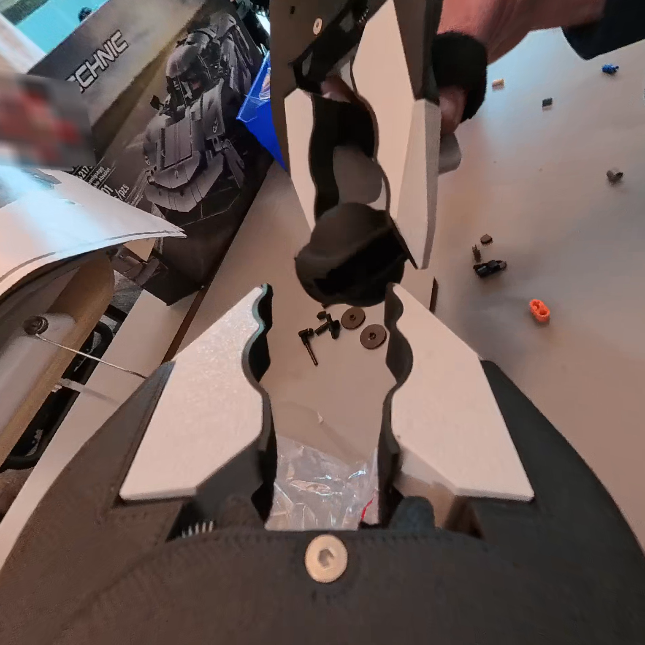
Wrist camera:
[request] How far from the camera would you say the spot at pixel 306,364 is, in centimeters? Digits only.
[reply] 31.8
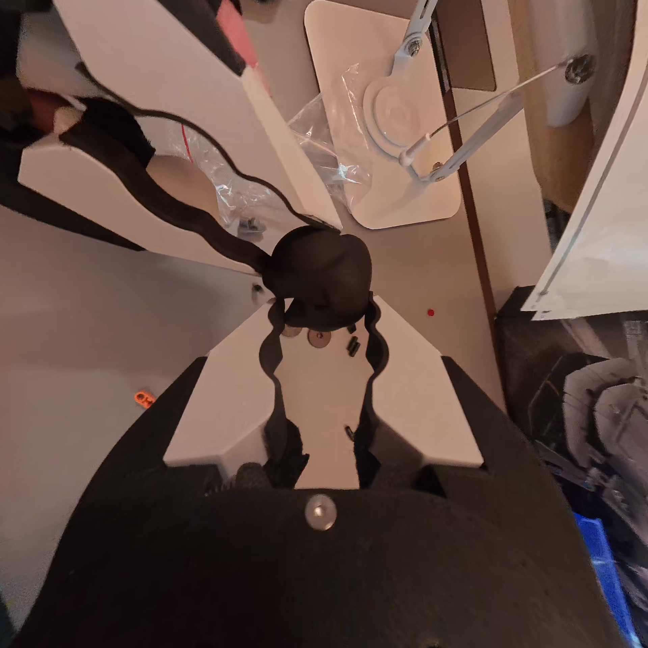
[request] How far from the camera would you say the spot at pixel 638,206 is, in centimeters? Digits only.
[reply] 13.3
